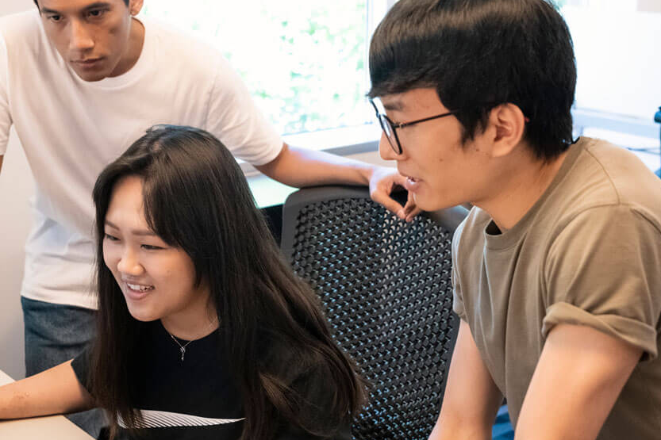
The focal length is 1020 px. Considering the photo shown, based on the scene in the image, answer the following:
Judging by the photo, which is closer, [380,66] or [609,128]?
[380,66]

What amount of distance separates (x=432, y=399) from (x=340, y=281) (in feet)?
0.87

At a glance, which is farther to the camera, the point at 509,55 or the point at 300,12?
the point at 300,12

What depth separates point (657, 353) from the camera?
3.41ft

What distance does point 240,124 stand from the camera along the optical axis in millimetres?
2096

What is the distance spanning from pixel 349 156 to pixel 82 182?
1684 mm

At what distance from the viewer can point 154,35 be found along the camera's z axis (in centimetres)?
205

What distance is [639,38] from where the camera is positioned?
3.49 m

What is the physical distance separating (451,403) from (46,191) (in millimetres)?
1100

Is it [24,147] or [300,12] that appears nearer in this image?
[24,147]

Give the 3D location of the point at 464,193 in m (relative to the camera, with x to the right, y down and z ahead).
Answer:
(0.14, -0.03, 1.08)

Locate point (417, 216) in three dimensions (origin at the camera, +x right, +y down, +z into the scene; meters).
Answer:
(0.13, -0.01, 1.57)

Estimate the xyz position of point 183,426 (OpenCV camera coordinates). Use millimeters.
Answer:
(-209, 294, 1456)

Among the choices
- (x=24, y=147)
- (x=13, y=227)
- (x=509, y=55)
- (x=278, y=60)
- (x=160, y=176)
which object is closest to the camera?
(x=509, y=55)

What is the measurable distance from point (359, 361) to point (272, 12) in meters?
2.07

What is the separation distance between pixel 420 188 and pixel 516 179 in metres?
0.10

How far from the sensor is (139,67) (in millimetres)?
2004

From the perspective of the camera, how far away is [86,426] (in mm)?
1925

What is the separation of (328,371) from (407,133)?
1.49 ft

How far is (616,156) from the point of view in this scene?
1.06m

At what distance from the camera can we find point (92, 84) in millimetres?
1988

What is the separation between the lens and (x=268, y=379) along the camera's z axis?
4.52 feet

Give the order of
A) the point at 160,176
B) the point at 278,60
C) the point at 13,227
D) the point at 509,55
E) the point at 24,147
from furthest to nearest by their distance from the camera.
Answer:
the point at 278,60 > the point at 13,227 > the point at 24,147 > the point at 160,176 > the point at 509,55
